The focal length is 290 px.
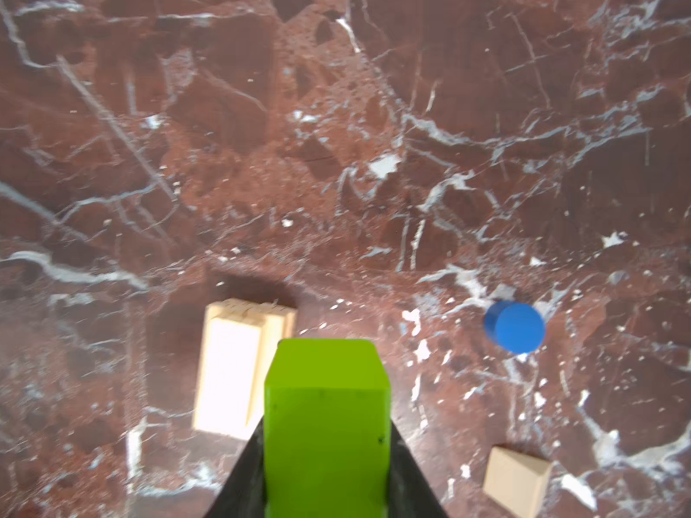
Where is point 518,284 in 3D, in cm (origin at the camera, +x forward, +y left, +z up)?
(21.0, -11.7, -1.6)

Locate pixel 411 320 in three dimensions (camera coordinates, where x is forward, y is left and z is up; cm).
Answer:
(20.9, -4.5, -4.1)

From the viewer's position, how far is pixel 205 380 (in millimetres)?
164

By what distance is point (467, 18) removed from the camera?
8.28 inches

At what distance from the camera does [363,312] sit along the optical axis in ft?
0.685

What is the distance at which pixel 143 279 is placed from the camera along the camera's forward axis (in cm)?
20.8

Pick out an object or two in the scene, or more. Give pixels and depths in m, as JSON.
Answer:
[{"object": "lime-green oblong wood block", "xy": [324, 381], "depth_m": 0.068}]

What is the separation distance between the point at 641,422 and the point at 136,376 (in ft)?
1.163

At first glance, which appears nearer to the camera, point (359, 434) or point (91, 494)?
point (359, 434)

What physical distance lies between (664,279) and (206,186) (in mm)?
319

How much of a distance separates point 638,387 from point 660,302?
5.5 centimetres

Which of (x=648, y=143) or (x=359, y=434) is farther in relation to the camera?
(x=648, y=143)

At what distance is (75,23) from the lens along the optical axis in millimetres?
209

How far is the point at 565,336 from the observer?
210 mm

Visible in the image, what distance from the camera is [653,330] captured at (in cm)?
21.0

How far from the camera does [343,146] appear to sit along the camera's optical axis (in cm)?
20.9

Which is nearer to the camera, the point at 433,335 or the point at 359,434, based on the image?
the point at 359,434

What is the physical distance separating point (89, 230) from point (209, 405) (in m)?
0.161
